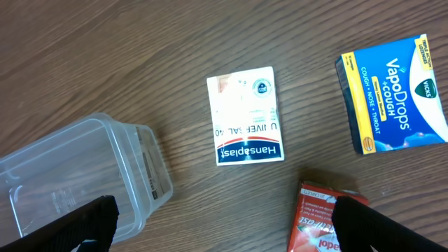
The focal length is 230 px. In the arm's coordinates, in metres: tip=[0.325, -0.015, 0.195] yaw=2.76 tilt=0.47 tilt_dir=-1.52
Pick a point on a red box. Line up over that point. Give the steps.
Red box: pixel (313, 234)
Going straight down, the gripper lands at: (253, 155)
Offset right in the picture: about 0.066 m
Offset up in the picture: about -0.087 m
Picture right, in the arm's axes = (cos(yaw), sin(yaw)) = (cos(2.76), sin(2.76)) = (-0.928, 0.372)
Picture up, in the arm's axes = (-sin(yaw), cos(yaw)) = (-0.372, -0.928)
Move = offset right * picture right + offset up * picture up = 0.066 * (-0.928, 0.372) + (-0.087) * (-0.372, -0.928) = (-0.029, 0.105) m
Target = tip + move = (0.325, -0.015) + (-0.029, 0.105) = (0.296, 0.090) m
Length of the move = sqrt((-0.029)^2 + 0.105^2) = 0.109 m
Lined up to begin with (within 0.02 m)? 0.109 >= 0.02, so no
